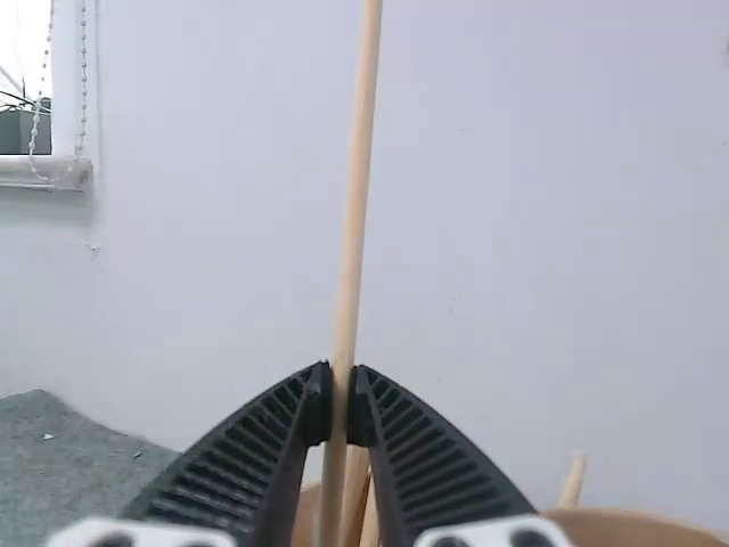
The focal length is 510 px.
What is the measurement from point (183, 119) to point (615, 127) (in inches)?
14.80

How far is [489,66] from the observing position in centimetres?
36.8

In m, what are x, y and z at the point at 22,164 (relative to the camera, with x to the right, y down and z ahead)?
(-0.400, -0.124, 0.581)

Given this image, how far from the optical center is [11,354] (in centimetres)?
65.0

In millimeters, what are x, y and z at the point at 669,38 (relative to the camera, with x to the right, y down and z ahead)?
(183, -148, 322)

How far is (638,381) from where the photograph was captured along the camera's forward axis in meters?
0.350

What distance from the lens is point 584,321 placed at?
14.18 inches

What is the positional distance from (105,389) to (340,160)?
390 mm

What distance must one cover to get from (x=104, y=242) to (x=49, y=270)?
0.338 feet

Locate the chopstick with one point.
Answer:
[357,171]

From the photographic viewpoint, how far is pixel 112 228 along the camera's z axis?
21.64 inches

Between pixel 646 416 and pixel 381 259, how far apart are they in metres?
0.221

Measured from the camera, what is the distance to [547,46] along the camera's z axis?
352 millimetres

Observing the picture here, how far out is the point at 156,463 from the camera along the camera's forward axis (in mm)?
503

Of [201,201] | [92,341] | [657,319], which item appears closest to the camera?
[657,319]

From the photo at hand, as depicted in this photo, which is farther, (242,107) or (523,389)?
(242,107)

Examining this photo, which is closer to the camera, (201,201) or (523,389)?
(523,389)

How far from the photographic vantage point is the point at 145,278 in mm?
538
